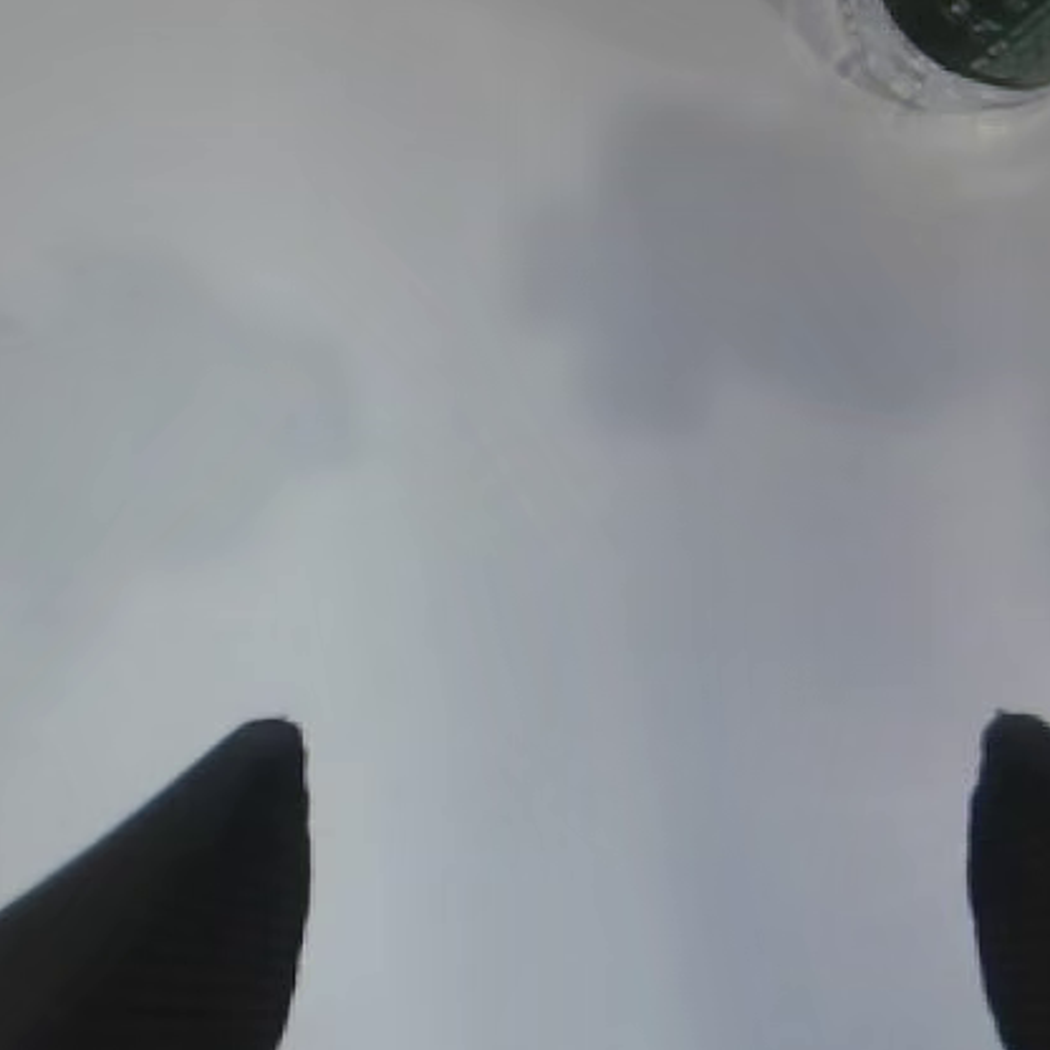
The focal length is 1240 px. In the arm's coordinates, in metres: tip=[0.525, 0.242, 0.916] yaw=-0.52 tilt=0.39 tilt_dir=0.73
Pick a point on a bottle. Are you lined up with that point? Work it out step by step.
Bottle: at (967, 8)
Where the gripper would land: (546, 642)
Gap right in the image ≈ 0.069 m
Gap up in the image ≈ 0.118 m
Image right, in the arm's axes = (cos(yaw), sin(yaw)) = (cos(-0.52), sin(-0.52)) = (0.868, -0.497)
Image up, in the arm's axes = (-sin(yaw), cos(yaw)) = (0.497, 0.868)
Move = gap right × image right + gap up × image up = 0.069 × (0.868, -0.497) + 0.118 × (0.497, 0.868) = (0.119, 0.068) m
Target = tip + move = (0.525, 0.242) + (0.119, 0.068) = (0.644, 0.310) m
Distance to move = √(0.119² + 0.068²) = 0.137 m
Lined up (within 0.02 m)? 0.137 ≥ 0.02, so no
